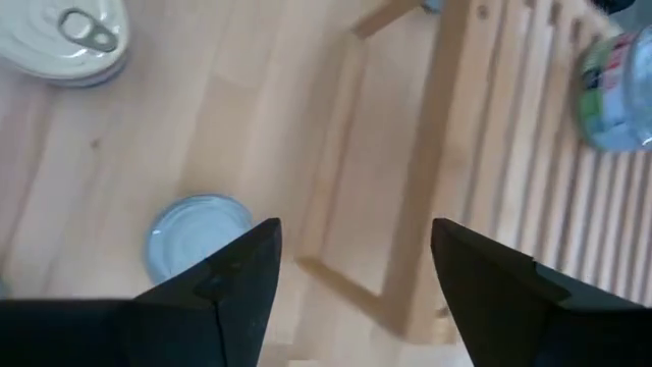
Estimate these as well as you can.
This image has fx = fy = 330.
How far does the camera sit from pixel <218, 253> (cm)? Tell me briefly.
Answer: Pixel <218, 253> is at a depth of 8.0 centimeters.
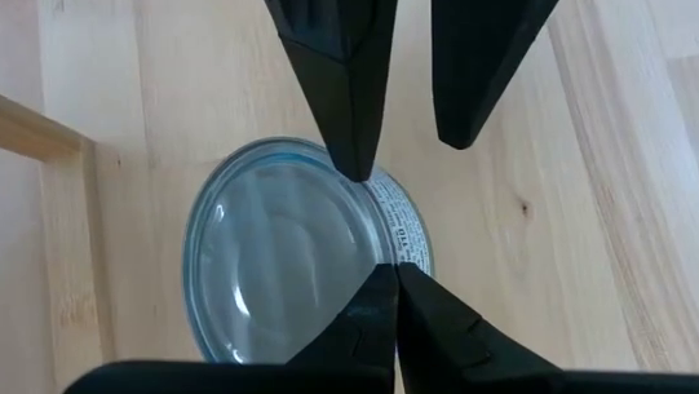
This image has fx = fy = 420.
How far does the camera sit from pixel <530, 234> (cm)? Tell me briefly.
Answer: Pixel <530, 234> is at a depth of 17.4 centimeters.
